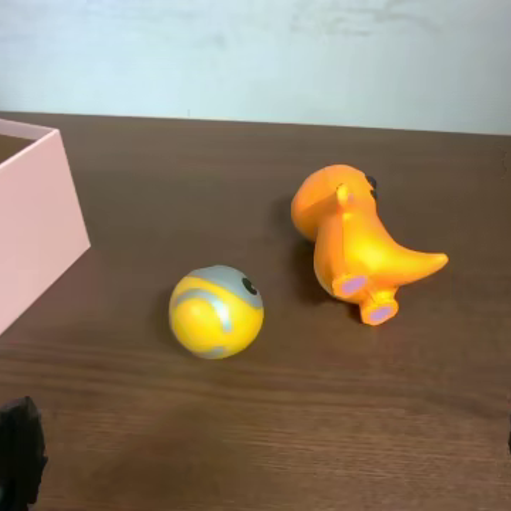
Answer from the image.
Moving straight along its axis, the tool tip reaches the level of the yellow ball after 17 centimeters.
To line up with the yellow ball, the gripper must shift left.
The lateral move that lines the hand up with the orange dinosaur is 6 centimeters right.
